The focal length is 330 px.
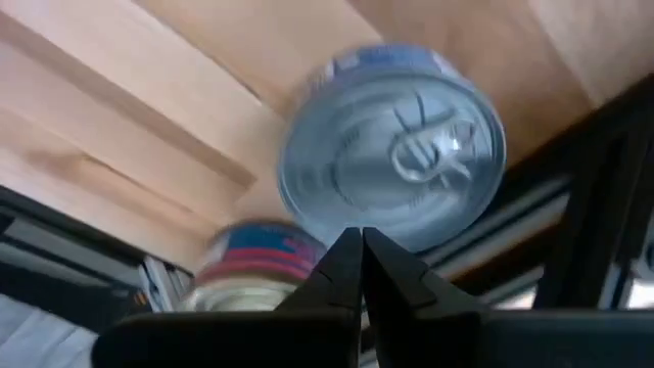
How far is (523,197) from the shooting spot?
158mm

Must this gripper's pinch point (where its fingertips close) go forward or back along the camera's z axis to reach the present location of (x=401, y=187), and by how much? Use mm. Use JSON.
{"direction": "forward", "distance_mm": 27}

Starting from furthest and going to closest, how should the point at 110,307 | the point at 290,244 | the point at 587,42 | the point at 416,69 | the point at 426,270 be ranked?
1. the point at 110,307
2. the point at 290,244
3. the point at 587,42
4. the point at 416,69
5. the point at 426,270

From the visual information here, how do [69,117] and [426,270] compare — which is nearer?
[426,270]

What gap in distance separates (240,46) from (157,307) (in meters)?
0.169

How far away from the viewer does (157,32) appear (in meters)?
0.127

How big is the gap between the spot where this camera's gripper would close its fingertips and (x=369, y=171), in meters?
0.032

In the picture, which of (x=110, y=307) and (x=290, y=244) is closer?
(x=290, y=244)

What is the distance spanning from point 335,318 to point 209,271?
0.148 metres

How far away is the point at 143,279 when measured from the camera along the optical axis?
0.692 ft

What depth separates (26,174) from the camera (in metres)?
0.168

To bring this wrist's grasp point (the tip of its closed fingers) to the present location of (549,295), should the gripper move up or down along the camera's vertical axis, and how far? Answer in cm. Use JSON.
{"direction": "down", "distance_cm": 2.7}

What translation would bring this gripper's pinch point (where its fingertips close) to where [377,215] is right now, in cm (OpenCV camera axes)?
(0.9, -0.5, 3.6)

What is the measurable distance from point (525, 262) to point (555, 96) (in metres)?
0.095

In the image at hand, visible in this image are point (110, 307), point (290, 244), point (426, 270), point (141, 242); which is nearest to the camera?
point (426, 270)

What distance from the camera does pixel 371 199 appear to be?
0.458ft

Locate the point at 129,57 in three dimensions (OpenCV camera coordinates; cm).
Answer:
(-8.3, -5.1, 13.3)

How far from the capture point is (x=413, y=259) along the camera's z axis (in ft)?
0.263

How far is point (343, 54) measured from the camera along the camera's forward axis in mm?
133

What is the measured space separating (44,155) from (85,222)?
4.6cm

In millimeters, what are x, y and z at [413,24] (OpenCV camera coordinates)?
(30, -61, 126)

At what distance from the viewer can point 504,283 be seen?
19.6cm

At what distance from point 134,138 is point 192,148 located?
0.027 meters

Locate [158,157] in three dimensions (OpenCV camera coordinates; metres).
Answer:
(-0.086, -0.013, 0.162)

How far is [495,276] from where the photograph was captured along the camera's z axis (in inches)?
7.81

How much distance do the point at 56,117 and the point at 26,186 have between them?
5.5 cm
